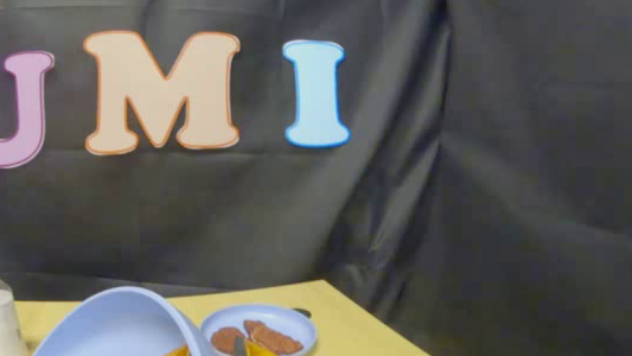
sensor-to-blue plate near (99, 355) distance: 7.2 in
camera range to the spot at pixel (382, 344): 24.6 in
distant one of the spot at pixel (425, 335), the spot at pixel (176, 151): the spot at pixel (425, 335)
the spot at pixel (343, 91) depth: 38.5 in
